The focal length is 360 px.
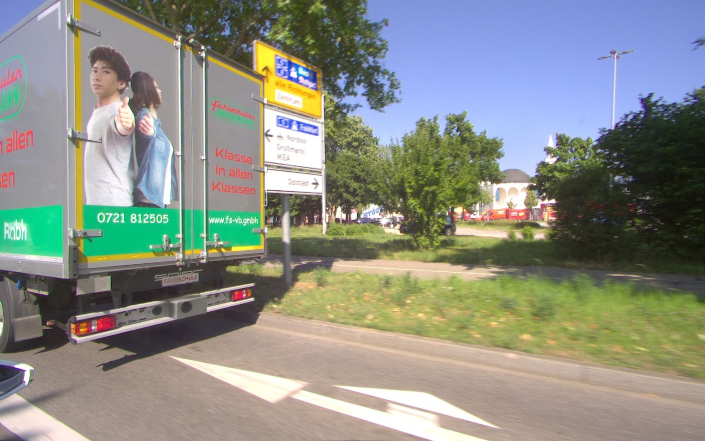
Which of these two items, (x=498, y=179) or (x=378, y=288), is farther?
(x=498, y=179)

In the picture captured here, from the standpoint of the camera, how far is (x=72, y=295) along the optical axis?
15.4ft

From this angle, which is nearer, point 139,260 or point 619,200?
point 139,260

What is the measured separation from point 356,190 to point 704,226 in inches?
1313

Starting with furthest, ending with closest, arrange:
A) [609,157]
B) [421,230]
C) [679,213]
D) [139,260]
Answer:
[421,230], [609,157], [679,213], [139,260]

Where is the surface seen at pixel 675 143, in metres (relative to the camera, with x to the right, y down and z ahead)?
(8.80, -2.21, 9.85)

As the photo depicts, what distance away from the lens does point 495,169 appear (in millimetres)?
19079

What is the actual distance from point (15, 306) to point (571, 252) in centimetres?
1498

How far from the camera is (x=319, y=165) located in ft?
28.3

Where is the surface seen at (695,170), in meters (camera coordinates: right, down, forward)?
(8.53, -1.36, 8.99)

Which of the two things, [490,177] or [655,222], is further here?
[490,177]

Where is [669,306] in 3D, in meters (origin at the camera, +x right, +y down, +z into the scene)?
(4.62, 1.11, 5.27)

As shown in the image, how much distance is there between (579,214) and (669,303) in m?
6.01

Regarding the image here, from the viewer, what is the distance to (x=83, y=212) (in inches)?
127

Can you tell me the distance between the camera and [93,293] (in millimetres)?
6111

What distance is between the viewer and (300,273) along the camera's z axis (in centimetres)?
980

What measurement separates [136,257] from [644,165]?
41.1ft

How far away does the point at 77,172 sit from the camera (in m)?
3.25

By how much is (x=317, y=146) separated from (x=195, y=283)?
16.1ft

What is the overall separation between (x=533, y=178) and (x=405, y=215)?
20365 millimetres

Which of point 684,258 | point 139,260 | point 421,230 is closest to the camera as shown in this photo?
point 139,260

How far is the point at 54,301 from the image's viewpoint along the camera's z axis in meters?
4.65

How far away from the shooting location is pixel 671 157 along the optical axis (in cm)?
945
